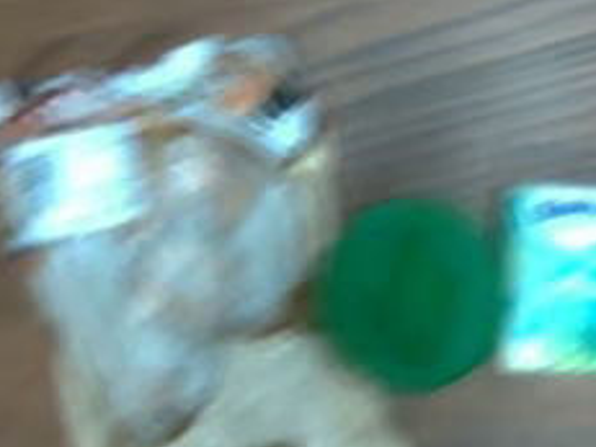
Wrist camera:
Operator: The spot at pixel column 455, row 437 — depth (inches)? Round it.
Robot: 14 in
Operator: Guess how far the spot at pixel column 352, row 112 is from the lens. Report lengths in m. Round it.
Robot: 0.36 m
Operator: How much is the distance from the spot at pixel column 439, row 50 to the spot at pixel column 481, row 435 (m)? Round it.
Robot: 0.17 m
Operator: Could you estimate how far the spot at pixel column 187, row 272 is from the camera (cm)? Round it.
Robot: 37 cm
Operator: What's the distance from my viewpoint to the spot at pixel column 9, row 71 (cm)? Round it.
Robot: 38 cm
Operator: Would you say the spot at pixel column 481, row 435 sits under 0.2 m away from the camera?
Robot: No
